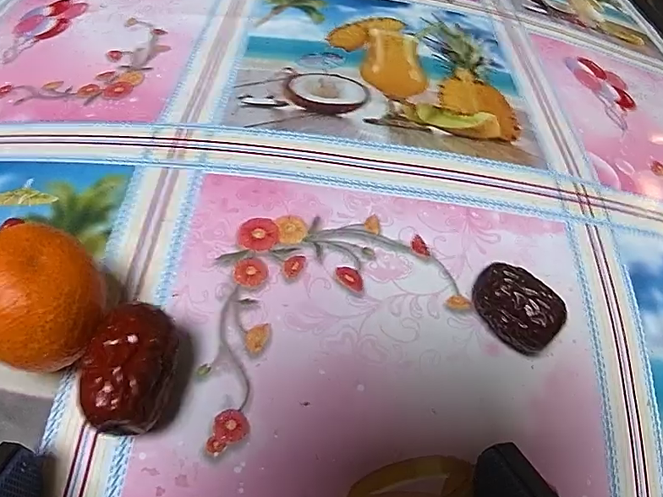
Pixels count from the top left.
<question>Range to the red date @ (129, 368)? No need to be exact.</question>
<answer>Roughly 0.11 m from the viewpoint.</answer>
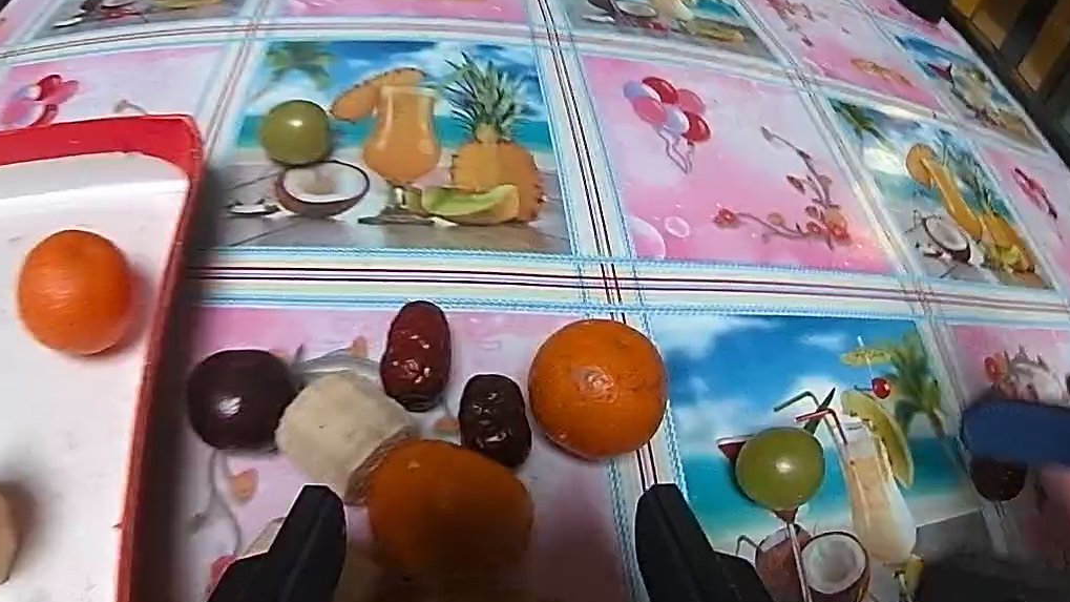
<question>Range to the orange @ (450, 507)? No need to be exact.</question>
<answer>Roughly 0.13 m from the viewpoint.</answer>
